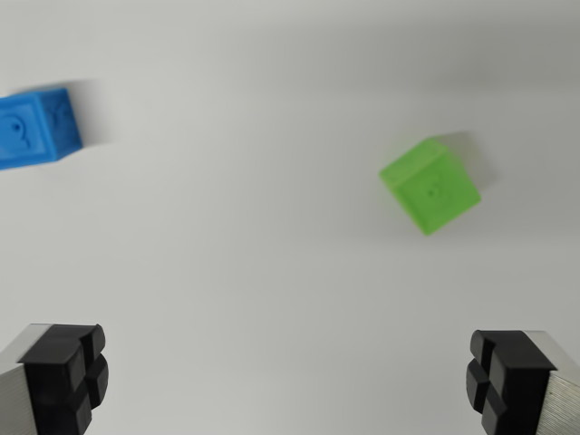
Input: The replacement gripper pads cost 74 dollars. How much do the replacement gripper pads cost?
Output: The replacement gripper pads cost 74 dollars.
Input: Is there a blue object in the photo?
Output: Yes, there is a blue object at the left edge.
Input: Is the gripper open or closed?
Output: The gripper is open, with its two fingers wide apart.
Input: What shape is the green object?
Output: A cube
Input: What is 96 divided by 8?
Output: 96 divided by 8 is 12.
Input: I'd like the distance from the camera to the white table at pixel <254, 236>. A rough figure will do. Write numbers in words.
Output: Four hundred thirty-three millimetres
Input: Tell me the distance from the viewpoint to the green cube at pixel <430, 184>. A rough figure will do. Write numbers in words.
Output: Three hundred seventy millimetres
